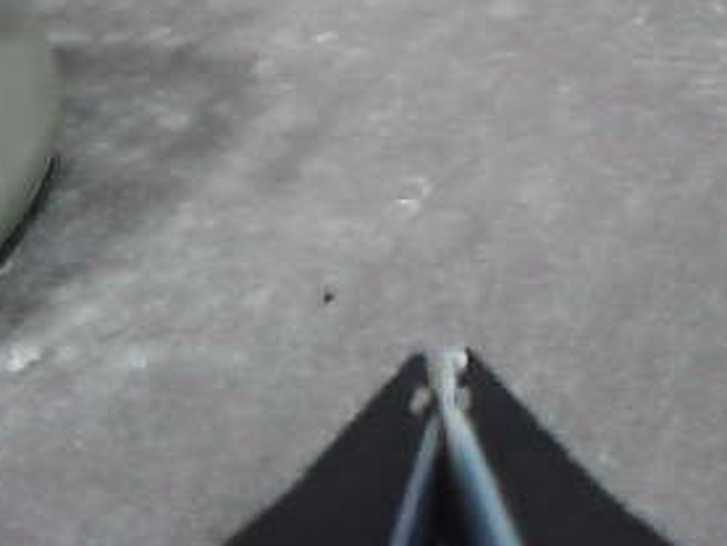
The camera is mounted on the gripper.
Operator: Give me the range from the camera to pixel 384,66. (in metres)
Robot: 0.449 m
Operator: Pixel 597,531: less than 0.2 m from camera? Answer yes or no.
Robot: yes
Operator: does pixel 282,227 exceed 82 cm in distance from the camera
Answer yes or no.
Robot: no
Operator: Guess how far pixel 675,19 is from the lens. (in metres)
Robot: 0.441 m
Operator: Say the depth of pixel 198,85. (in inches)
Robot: 18.2 in
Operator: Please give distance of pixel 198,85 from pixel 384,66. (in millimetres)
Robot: 73 mm
